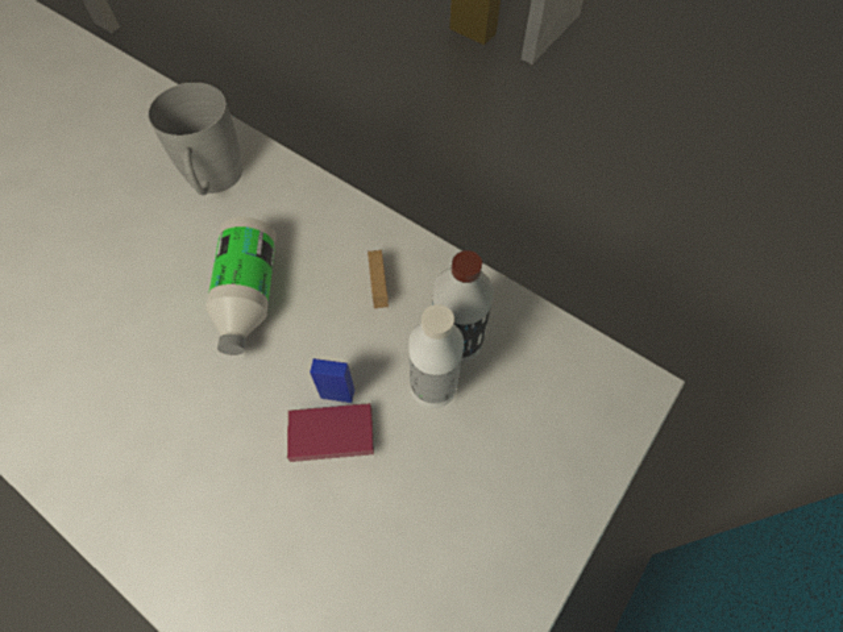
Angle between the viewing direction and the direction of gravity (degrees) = 29
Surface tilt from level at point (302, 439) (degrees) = 0
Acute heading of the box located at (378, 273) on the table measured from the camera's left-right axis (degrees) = 82
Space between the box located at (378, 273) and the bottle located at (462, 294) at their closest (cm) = 6
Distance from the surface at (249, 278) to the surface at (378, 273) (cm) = 15
